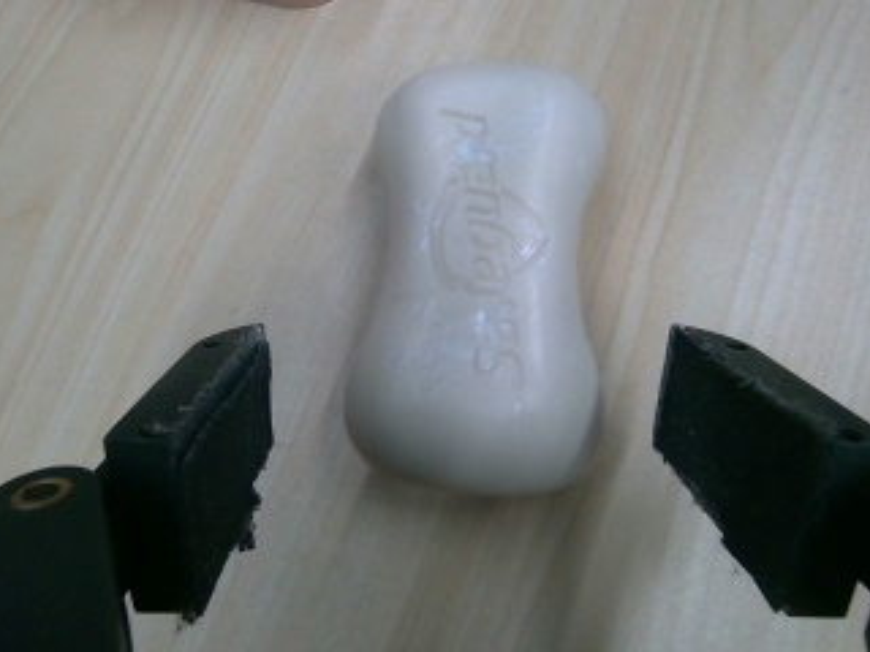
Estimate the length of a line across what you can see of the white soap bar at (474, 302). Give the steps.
Actual span ≈ 8.6 cm
Opposite edges: (471, 490), (479, 66)
Span in pixels = √((479 − 471)² + (490 − 66)²) = 424 px
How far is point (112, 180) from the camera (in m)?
0.16
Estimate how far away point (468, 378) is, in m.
0.11
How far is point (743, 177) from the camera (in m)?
0.14
